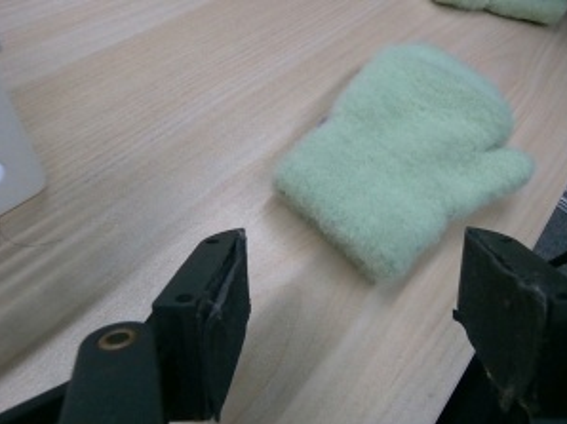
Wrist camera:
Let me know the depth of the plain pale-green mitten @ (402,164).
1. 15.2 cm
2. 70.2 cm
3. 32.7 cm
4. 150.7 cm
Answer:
1
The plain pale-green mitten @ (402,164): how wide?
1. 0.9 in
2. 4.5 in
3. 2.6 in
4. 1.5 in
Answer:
3
